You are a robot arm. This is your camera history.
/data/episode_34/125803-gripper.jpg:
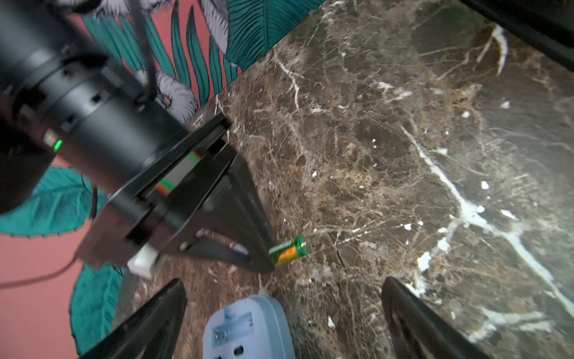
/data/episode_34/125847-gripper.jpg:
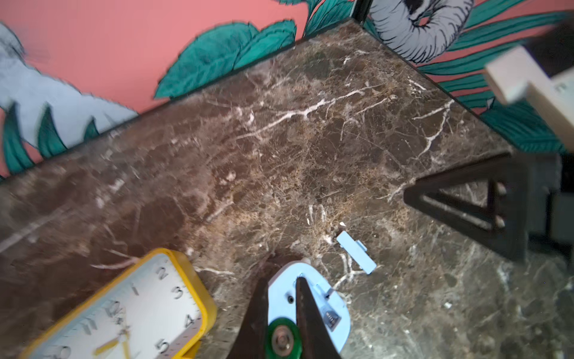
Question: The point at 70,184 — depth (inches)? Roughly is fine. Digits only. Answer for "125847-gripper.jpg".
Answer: 11

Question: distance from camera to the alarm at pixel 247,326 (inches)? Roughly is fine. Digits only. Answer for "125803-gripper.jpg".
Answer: 8

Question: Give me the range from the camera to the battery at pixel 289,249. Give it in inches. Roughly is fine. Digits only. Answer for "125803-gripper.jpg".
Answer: 6

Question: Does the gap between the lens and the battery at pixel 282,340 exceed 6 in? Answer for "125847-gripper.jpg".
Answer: No.

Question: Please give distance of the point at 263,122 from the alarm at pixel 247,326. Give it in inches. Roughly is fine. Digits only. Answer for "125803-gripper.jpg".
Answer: 11

